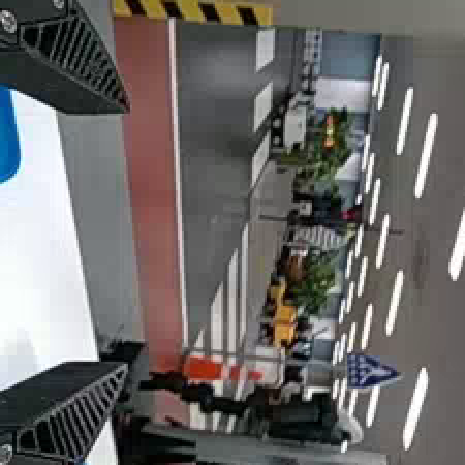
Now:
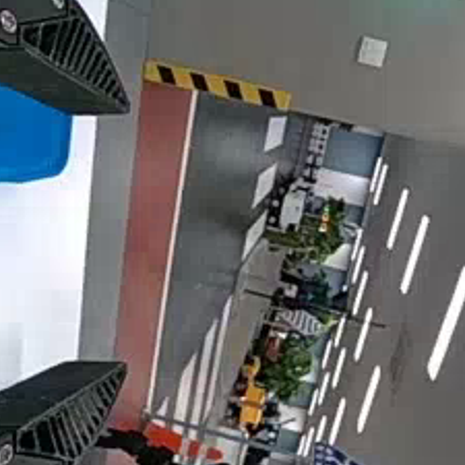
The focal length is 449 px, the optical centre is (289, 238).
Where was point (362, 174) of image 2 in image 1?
[362, 78]
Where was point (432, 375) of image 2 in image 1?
[455, 274]
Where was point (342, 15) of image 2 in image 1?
out of view
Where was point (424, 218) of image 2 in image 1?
[432, 116]
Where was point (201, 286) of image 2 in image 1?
[216, 218]
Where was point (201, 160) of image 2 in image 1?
[191, 92]
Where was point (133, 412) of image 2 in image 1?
[171, 348]
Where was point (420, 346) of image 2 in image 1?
[440, 247]
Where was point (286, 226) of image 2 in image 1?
[291, 145]
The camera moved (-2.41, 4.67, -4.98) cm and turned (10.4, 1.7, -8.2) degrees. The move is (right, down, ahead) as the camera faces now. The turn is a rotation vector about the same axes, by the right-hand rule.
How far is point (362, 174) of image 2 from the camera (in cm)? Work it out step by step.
Same point in image 1: (362, 78)
Lens distortion: small
Corrected for the turn = (362, 78) rotated by (-10.4, -1.7, 8.2) degrees = (361, 176)
Parallax in y = 176 - 174 = 2 px, too small to triangulate
Estimated depth ≈ 1292.2 cm
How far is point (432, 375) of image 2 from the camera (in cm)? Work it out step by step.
Same point in image 1: (455, 274)
Lens distortion: small
Corrected for the turn = (455, 274) rotated by (-10.4, -1.7, 8.2) degrees = (433, 380)
Parallax in y = 380 - 375 = 5 px, too small to triangulate
Estimated depth ≈ 483.3 cm
